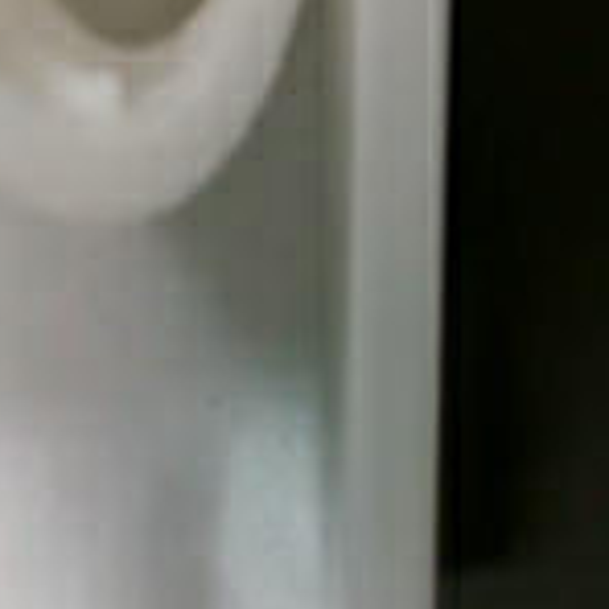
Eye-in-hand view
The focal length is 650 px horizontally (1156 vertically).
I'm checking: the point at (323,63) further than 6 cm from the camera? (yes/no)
Yes

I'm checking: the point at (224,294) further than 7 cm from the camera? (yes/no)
Yes

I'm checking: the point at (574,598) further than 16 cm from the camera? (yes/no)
No

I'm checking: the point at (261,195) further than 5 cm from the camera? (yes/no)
Yes

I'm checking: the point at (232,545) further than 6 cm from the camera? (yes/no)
Yes

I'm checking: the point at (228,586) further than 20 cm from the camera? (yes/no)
No

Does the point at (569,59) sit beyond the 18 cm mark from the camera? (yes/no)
No

